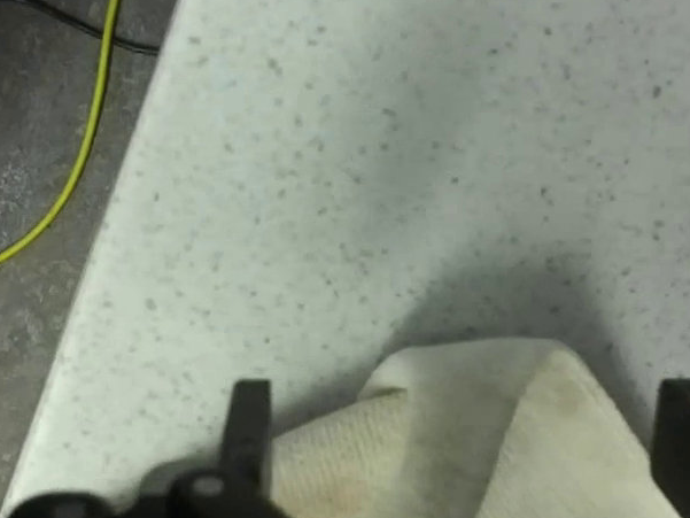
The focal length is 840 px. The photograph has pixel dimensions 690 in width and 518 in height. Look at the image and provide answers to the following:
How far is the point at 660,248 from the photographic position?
22.1 cm

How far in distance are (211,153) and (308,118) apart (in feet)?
0.08

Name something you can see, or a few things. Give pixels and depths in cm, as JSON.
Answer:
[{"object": "towel", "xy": [573, 488], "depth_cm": 22.6}]

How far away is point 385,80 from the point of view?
0.659 ft

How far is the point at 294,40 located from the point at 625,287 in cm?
10.5

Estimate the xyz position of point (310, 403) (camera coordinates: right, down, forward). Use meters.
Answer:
(-0.009, 0.038, 0.221)

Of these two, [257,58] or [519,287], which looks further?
[519,287]

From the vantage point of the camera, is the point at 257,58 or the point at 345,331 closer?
the point at 257,58

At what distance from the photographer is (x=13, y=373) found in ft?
3.66

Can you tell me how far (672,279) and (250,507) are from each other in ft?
0.49

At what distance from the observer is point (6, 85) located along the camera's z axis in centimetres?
102.4

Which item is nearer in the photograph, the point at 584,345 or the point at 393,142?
the point at 393,142

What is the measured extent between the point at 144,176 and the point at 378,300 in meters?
0.07

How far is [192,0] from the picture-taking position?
191 millimetres

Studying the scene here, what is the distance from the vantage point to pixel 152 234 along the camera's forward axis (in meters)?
0.20

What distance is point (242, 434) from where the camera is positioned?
0.13 meters

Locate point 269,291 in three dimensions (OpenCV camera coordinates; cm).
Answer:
(-1.9, 0.8, 21.1)

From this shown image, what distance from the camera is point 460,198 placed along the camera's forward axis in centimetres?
21.1
